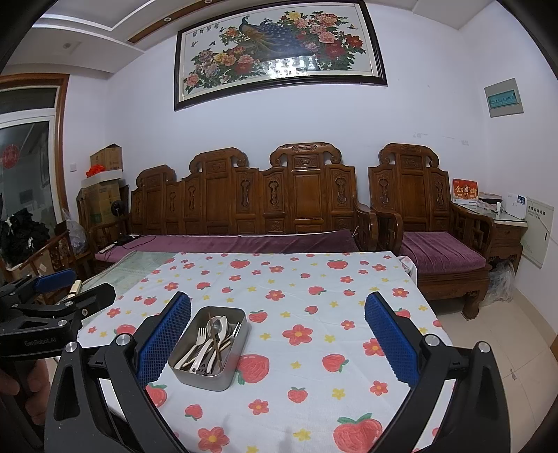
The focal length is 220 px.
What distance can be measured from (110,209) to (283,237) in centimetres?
173.2

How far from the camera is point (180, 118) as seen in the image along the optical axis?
1.594m

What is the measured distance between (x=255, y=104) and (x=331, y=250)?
4.082 ft

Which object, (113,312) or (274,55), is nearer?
(113,312)

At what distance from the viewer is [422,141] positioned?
1.272m

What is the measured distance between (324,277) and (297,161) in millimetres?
1050

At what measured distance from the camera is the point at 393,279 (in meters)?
0.636

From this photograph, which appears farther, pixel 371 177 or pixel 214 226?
pixel 214 226

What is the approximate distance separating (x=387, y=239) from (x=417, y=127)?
3.370 feet

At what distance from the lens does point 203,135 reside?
5.263ft

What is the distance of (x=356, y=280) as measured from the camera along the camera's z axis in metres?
0.669

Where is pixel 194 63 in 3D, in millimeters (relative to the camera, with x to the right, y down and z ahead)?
(-764, -1578, 1392)

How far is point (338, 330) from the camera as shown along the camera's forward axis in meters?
0.463

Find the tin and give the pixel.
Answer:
(209,372)

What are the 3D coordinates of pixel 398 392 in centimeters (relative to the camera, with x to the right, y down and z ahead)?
(22.0, 28.7, 26.6)

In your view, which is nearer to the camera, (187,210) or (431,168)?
(431,168)

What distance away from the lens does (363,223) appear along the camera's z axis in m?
1.114

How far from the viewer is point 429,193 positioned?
1.305 m
